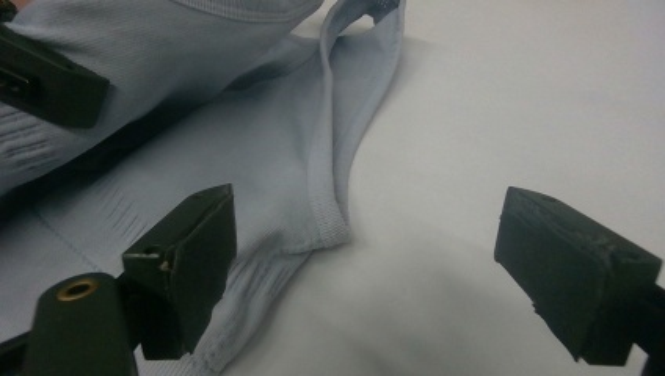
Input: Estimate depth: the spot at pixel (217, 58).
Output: 18.4cm
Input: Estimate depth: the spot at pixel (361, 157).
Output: 21.0cm
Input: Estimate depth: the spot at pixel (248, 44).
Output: 18.6cm
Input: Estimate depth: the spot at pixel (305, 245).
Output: 17.1cm
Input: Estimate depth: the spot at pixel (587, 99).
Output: 22.5cm
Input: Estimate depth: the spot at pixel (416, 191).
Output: 19.1cm
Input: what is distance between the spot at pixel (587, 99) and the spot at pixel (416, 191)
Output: 14.1cm
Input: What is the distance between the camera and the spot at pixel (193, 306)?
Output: 7.1cm
